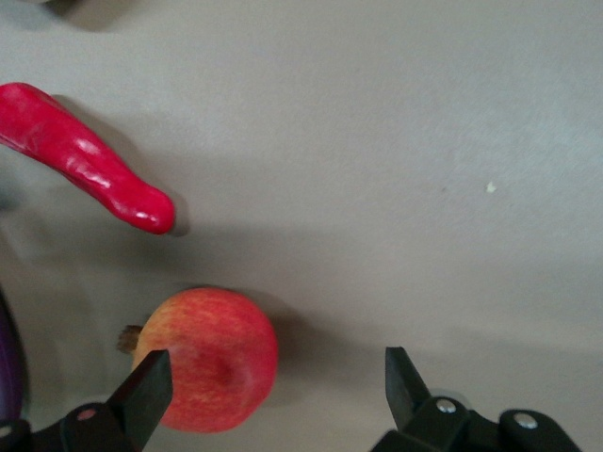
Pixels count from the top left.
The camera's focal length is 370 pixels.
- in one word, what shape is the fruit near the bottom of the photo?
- round
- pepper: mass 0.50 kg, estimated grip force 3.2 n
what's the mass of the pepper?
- 0.50 kg
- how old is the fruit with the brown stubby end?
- can't tell its age from the photo.
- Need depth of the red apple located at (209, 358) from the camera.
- Roughly 6.9 inches.
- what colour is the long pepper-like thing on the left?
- bright red
